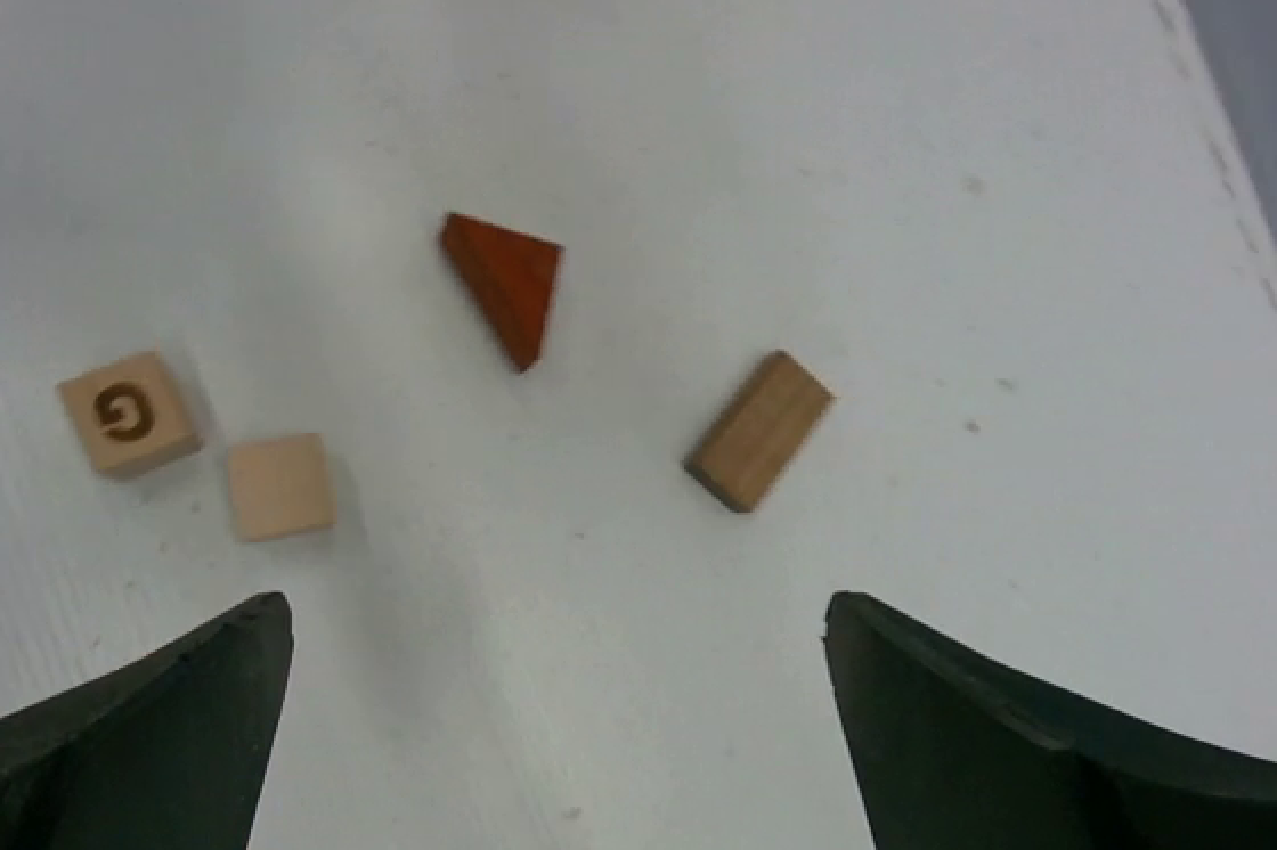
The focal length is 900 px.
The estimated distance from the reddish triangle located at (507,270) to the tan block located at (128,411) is 5.0 in.
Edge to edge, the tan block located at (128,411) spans 1.2 in.
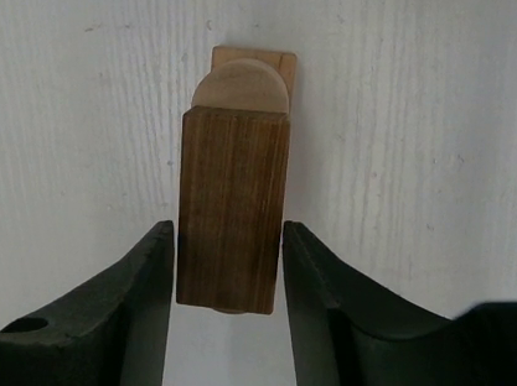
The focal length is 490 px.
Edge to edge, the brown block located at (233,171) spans 1.1 in.
